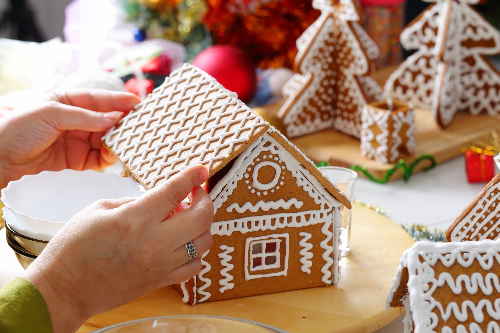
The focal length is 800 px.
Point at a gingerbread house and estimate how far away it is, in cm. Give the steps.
Pixel: (239, 185)
Edges: (153, 92), (321, 283)
Size in the image = sqrt((321 - 153)**2 + (283 - 92)**2) = 254 px
Real size ~ 18.9 cm
Distance from the camera = focal length * real size / size in the image = 800 * 18.9 / 254 = 59.5 cm
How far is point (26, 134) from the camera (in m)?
0.698
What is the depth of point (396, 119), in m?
0.839
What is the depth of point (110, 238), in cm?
53.0
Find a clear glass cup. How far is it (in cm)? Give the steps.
Pixel: (345, 187)
Edges: (340, 167), (347, 252)
Size in the image = sqrt((347 - 340)**2 + (252 - 167)**2) = 85 px
Real size ~ 7.0 cm
Distance from the camera = focal length * real size / size in the image = 800 * 7.0 / 85 = 65.9 cm
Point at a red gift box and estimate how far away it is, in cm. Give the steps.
Pixel: (479, 166)
Edges: (469, 149), (488, 181)
Size in the image = sqrt((488 - 469)**2 + (181 - 149)**2) = 37 px
Real size ~ 3.9 cm
Distance from the camera = focal length * real size / size in the image = 800 * 3.9 / 37 = 84.3 cm
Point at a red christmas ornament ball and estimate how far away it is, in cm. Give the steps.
Pixel: (229, 69)
Edges: (204, 50), (255, 89)
Size in the image = sqrt((255 - 204)**2 + (89 - 50)**2) = 64 px
Real size ~ 7.9 cm
Distance from the camera = focal length * real size / size in the image = 800 * 7.9 / 64 = 98.8 cm
